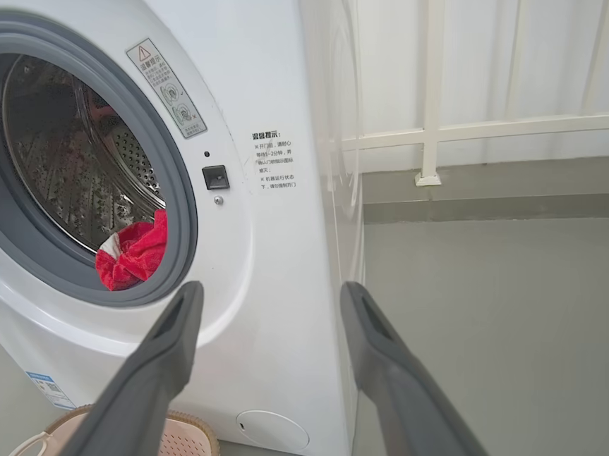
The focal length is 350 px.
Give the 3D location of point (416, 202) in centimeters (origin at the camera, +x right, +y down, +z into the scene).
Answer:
(31.2, -7.1, 102.1)

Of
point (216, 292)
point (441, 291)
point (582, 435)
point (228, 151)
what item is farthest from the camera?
point (441, 291)

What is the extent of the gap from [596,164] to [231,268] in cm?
120.6

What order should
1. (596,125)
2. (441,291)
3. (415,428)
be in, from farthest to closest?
(596,125) → (441,291) → (415,428)

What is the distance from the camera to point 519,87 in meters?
0.963

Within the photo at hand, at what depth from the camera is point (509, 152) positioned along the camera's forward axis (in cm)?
112.2

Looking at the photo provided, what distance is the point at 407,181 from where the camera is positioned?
1110 millimetres

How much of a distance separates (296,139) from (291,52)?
0.056 metres

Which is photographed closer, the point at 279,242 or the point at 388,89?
the point at 279,242

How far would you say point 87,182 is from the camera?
0.614 metres

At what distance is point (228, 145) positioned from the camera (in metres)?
0.281

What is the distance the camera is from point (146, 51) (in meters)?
0.252

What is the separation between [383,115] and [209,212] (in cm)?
83.0

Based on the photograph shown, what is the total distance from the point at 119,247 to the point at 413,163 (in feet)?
2.947

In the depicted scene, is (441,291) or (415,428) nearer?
(415,428)

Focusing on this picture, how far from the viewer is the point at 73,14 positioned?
24.5 cm

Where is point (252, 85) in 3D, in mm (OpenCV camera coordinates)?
(-36, -99, 238)

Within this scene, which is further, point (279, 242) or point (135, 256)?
point (135, 256)

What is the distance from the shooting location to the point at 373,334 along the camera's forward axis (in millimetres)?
78

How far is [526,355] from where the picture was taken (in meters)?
0.633

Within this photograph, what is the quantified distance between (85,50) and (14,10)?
69 mm

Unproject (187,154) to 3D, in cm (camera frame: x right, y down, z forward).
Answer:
(-10.2, -6.5, 29.3)

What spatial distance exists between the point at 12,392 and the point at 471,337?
964 mm
